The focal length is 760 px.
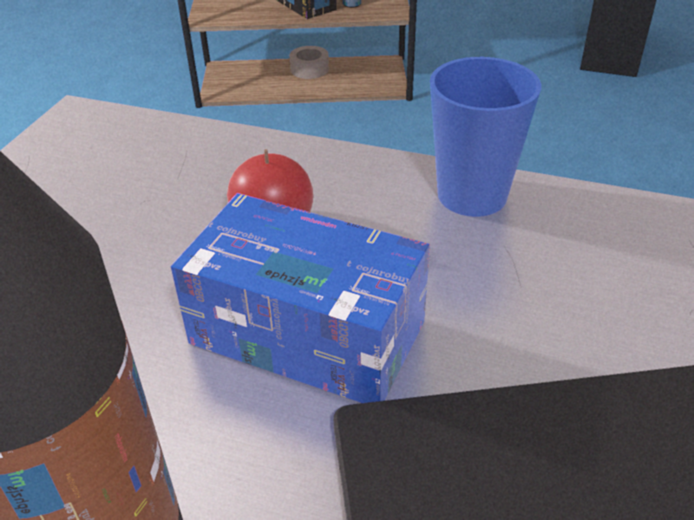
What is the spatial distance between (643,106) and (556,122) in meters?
0.267

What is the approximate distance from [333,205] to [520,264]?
14.5cm

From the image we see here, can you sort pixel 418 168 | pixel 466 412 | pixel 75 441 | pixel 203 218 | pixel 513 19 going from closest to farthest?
pixel 75 441
pixel 466 412
pixel 203 218
pixel 418 168
pixel 513 19

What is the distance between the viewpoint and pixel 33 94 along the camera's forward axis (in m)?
2.205

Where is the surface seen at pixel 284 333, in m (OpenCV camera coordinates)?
(-0.035, 0.040, 0.419)

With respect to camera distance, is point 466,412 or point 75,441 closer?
point 75,441

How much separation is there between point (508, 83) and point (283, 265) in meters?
0.230

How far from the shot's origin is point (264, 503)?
0.384m

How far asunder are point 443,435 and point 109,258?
0.268 m

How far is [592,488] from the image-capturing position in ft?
1.227

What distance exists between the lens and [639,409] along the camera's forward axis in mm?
409

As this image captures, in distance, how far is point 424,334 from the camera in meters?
0.469

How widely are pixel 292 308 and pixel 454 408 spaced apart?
103 millimetres

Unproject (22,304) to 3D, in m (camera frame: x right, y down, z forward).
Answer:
(-0.090, 0.012, 0.212)

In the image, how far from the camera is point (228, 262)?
424 mm

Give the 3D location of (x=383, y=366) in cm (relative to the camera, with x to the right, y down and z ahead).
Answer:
(1.9, 5.7, 40.6)

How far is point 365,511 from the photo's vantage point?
367mm

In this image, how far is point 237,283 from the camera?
1.348 feet

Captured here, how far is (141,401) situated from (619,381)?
26.9 cm

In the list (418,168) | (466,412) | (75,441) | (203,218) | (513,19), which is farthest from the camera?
(513,19)

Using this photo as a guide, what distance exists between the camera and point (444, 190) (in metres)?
0.553

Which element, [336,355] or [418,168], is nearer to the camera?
[336,355]

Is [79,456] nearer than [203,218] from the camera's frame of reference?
Yes
